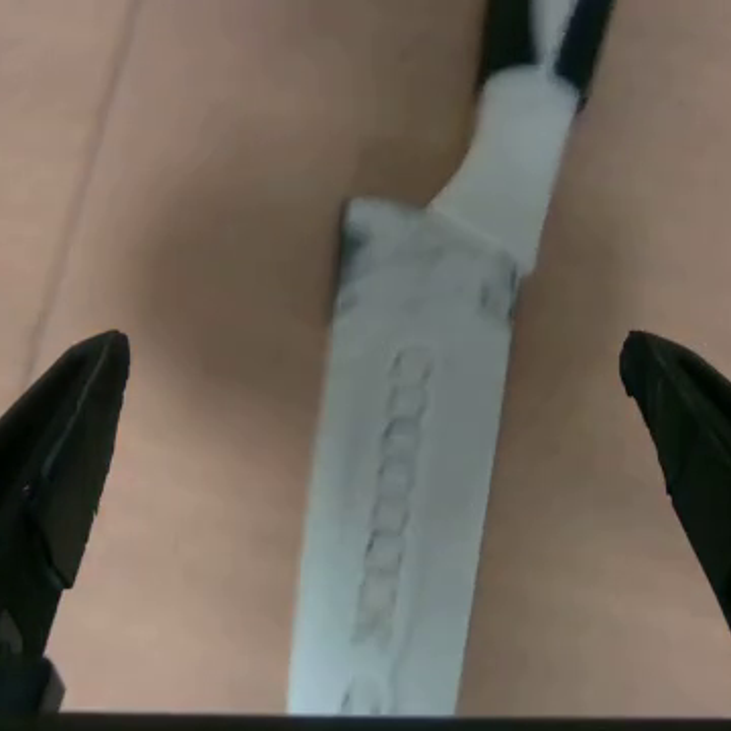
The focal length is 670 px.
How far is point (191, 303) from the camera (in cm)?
19.9
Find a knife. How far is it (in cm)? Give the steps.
Location: (394, 528)
Endpoints: (326, 370), (501, 405)
Span in pixels = √((501 − 326)² + (405 − 370)²) = 178 px
Real span ≈ 4.9 cm
Distance = focal length × real span ÷ span in pixels = 670 × 4.9 ÷ 178 = 18.4 cm
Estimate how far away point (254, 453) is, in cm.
19.5
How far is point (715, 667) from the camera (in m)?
0.190
